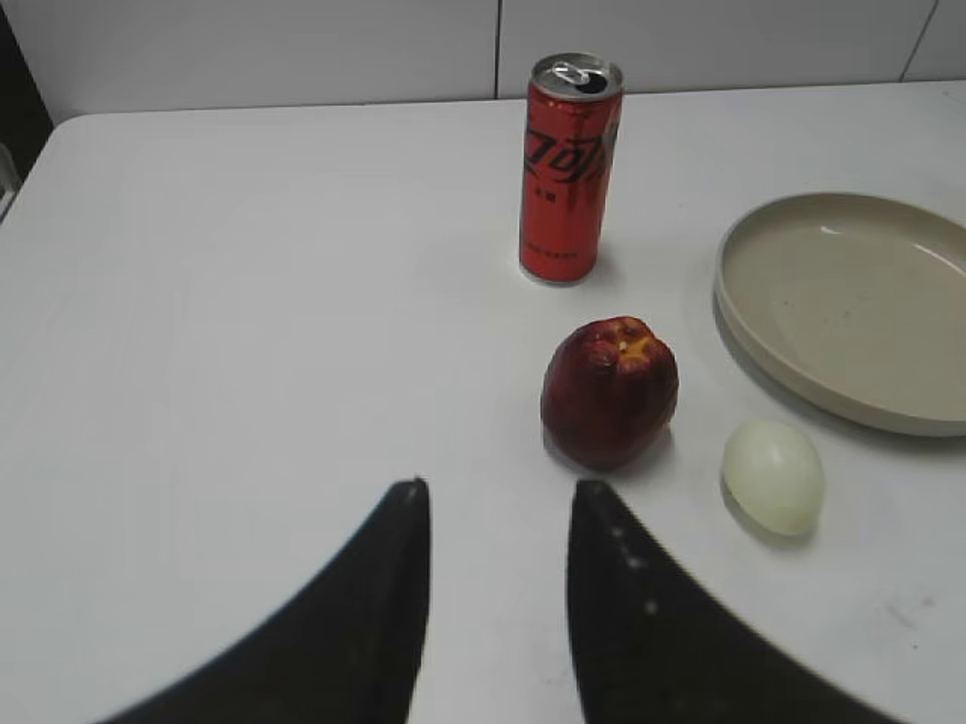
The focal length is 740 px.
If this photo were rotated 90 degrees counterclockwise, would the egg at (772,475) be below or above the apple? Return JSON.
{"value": "above"}
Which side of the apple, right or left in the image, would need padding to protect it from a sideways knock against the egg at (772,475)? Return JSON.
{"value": "right"}
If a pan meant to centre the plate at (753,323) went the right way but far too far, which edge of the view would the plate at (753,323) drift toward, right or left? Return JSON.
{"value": "left"}
